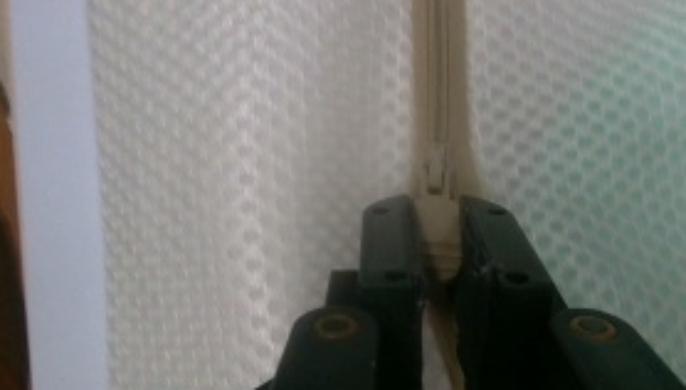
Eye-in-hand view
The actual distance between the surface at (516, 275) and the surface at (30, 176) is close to 110 millimeters.
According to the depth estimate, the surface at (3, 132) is 191 millimeters from the camera.
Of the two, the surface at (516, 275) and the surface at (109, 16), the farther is the surface at (109, 16).
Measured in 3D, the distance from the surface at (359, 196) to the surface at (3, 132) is 144 millimeters.
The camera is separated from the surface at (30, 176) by 127 millimeters.
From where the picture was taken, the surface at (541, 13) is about 128 millimeters away.
